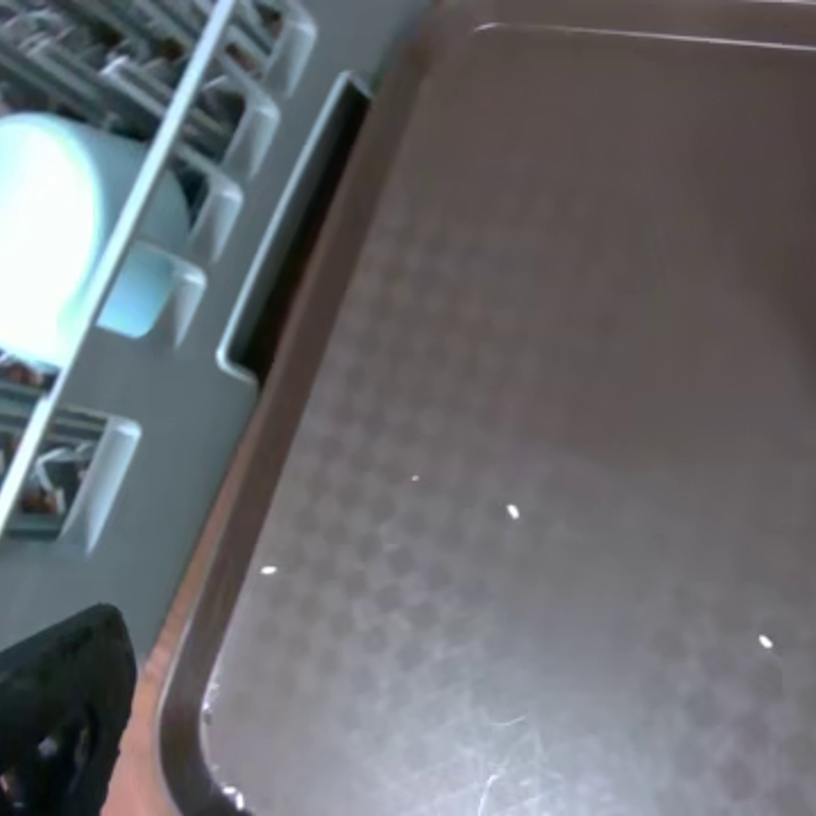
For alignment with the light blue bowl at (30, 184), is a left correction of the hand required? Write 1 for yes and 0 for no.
1

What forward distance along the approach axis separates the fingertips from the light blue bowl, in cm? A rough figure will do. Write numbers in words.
Twenty-five centimetres.

